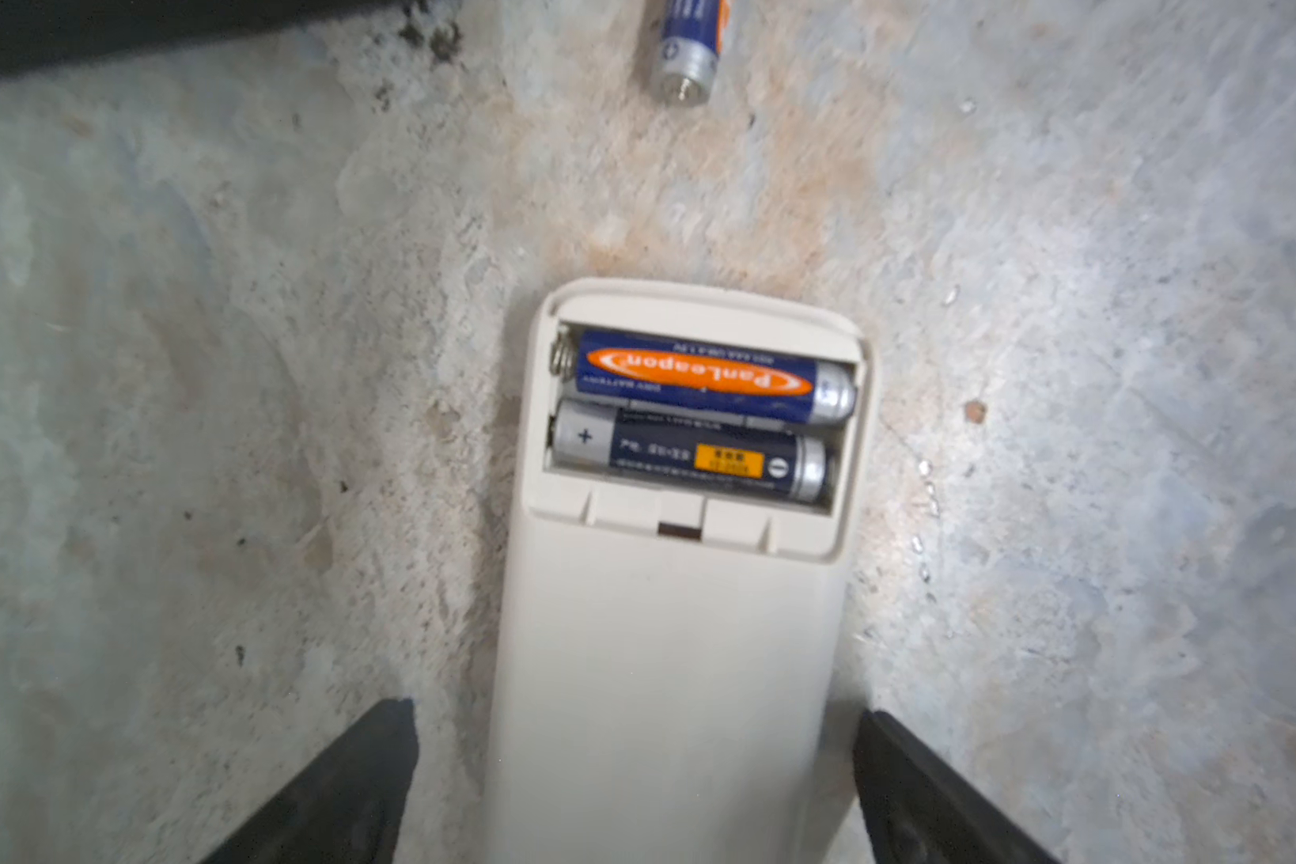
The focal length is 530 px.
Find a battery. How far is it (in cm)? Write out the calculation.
Location: (701, 453)
Endpoints: (551, 430), (829, 472)
Apparent size = sqrt((829 - 551)^2 + (472 - 430)^2) = 281 px
Real size: about 4.3 cm
Distance from the camera = focal length * real size / apparent size = 530 * 4.3 / 281 = 8.1 cm
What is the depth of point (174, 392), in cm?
10.1
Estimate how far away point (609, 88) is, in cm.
8.9
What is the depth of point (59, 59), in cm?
9.1
